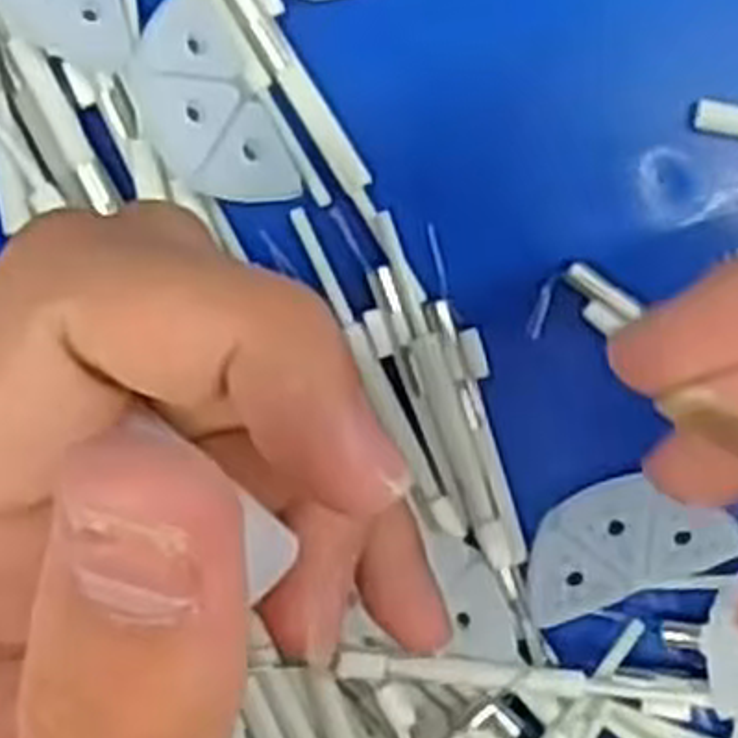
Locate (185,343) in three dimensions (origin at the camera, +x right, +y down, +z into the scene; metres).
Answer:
(-0.020, -0.003, 0.152)

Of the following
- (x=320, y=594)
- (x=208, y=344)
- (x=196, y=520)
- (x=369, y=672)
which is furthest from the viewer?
(x=369, y=672)

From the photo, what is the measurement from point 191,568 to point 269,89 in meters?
0.140

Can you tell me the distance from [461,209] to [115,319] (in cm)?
10.9

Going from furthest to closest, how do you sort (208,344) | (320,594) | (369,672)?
(369,672), (320,594), (208,344)

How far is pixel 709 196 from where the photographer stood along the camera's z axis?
249 millimetres

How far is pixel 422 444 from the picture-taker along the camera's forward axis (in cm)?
25.3

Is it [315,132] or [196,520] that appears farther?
[315,132]

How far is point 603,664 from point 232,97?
117mm

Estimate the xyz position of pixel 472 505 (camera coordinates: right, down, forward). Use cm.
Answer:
(1.8, 2.4, 24.8)

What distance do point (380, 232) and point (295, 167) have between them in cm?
1.9

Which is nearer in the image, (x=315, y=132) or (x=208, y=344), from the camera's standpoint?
(x=208, y=344)

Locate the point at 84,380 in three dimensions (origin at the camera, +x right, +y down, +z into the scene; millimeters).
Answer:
(-31, 1, 154)

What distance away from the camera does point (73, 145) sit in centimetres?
24.4

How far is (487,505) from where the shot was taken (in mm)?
248

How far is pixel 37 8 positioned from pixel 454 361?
0.305 ft

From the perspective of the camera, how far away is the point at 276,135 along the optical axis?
0.804ft

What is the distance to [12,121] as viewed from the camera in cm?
24.0

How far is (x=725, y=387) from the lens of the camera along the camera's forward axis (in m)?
0.168

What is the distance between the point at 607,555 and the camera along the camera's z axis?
0.823 ft

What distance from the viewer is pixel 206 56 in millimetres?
240

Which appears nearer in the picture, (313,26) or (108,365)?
(108,365)

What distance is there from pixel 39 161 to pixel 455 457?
0.288ft
